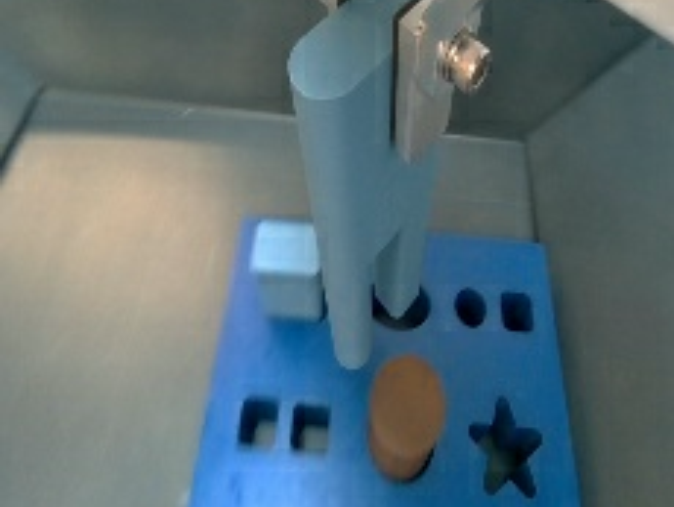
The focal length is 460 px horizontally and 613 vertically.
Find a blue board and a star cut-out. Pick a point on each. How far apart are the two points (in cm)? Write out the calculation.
Blue board: at (285, 473), depth ≈ 27.2 cm
Star cut-out: at (508, 446), depth ≈ 29.8 cm
Difference across the image ≈ 14.1 cm
Depth difference = 29.8 − 27.2 = 2.6 cm
Distance = √(difference across the image² + depth difference²) = √(14.1² + 2.6²) = 14.3 cm
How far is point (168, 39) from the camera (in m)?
0.424
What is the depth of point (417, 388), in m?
0.247
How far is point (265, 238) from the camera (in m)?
0.282
